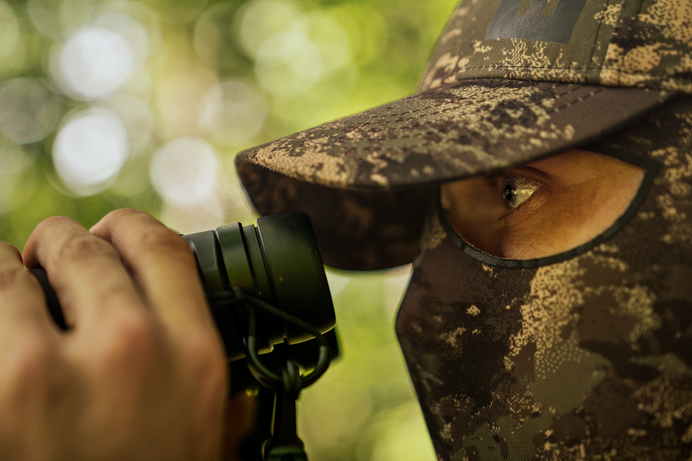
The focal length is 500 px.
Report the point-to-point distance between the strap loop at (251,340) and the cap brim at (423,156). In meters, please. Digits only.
0.084

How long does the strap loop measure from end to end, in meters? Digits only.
0.045

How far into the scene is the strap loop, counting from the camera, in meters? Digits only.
0.166

